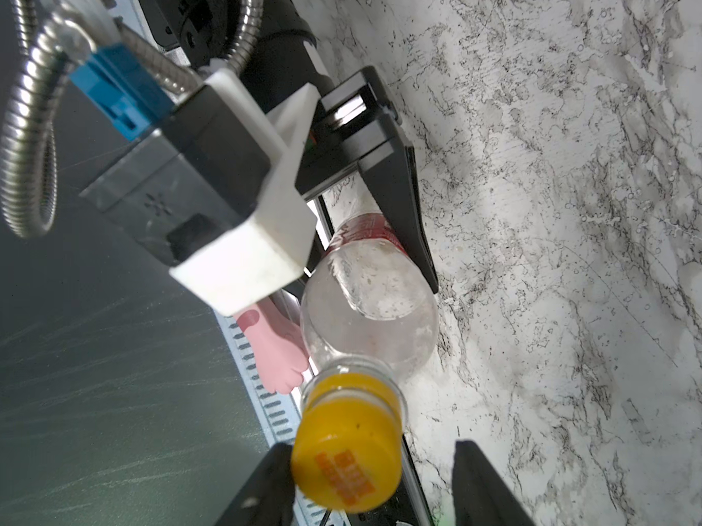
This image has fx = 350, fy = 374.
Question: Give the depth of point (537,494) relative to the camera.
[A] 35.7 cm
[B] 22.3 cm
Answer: A

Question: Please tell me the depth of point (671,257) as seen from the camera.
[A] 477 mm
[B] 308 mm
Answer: B

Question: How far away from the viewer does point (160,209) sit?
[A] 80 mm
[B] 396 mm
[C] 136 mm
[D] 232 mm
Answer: A

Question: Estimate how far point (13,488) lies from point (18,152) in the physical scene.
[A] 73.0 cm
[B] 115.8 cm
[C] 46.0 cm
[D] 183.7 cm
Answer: C

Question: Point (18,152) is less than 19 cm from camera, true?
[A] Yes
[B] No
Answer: A

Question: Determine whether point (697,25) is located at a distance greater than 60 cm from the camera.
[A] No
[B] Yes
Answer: A

